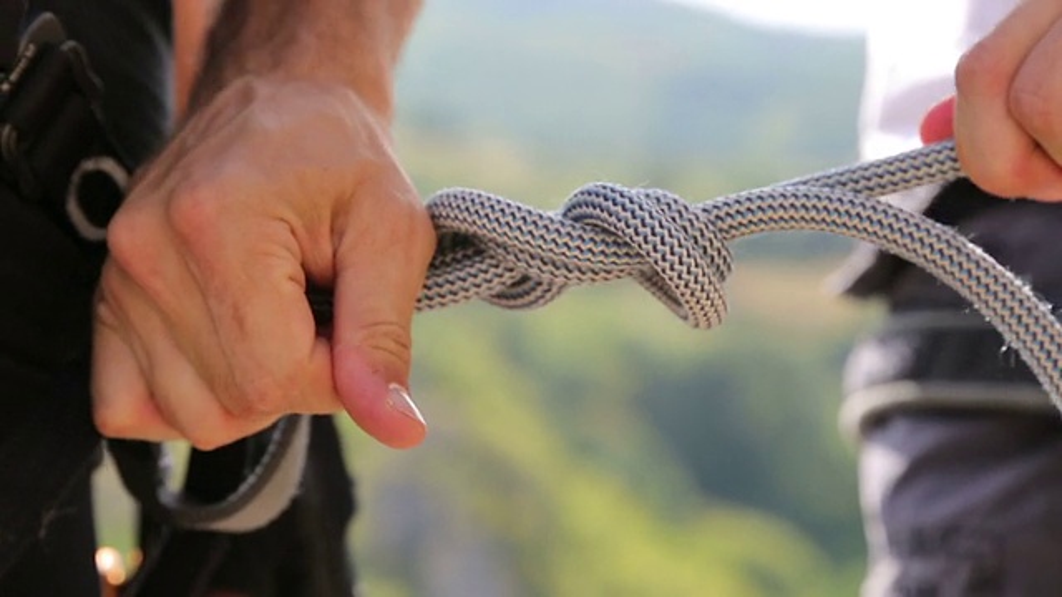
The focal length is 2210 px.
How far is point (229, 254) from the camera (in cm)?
60.3
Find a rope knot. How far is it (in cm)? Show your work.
Location: (662, 246)
Endpoints: (588, 184), (725, 302)
Span in the image = √((725 - 588)² + (302 - 184)²) = 181 px
True span ≈ 5.0 cm
Distance from the camera = focal length · true span / span in the image = 2210 · 5.0 / 181 = 61.0 cm
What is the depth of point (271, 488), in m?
0.68
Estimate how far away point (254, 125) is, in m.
0.64
